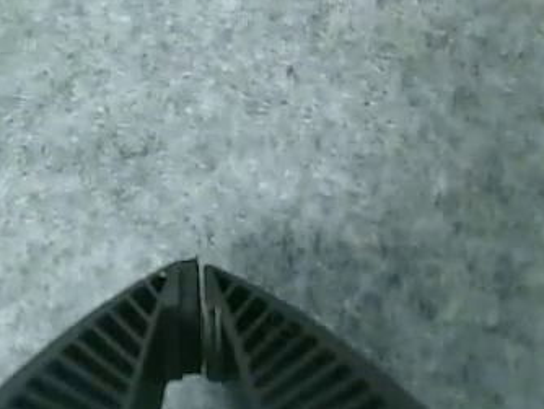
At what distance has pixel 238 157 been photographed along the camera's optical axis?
0.534 ft

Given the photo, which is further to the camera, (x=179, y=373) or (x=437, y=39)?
(x=437, y=39)

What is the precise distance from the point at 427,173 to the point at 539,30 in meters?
0.04

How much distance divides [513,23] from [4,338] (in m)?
0.13

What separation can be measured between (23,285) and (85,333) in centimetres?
5.1

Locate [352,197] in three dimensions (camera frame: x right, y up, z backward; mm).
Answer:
(18, 1, -162)

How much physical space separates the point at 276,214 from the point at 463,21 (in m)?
0.06

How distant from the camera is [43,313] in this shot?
15.3 centimetres

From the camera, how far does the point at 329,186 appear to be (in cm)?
16.2

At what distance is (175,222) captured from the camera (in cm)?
15.9

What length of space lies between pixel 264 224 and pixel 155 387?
0.186ft

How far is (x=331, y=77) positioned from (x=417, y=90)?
0.065ft

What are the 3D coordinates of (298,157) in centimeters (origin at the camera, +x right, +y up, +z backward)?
(0.6, 1.1, -16.3)

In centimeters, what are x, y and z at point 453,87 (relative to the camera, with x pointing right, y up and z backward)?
(4.1, 2.7, -16.8)

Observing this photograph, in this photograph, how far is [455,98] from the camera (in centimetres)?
16.8

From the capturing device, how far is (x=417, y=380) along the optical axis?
0.504 ft

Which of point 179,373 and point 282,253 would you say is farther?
point 282,253

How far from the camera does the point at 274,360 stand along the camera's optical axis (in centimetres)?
10.4

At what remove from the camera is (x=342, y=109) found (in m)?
0.17

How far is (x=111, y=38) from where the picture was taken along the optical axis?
16.8 centimetres
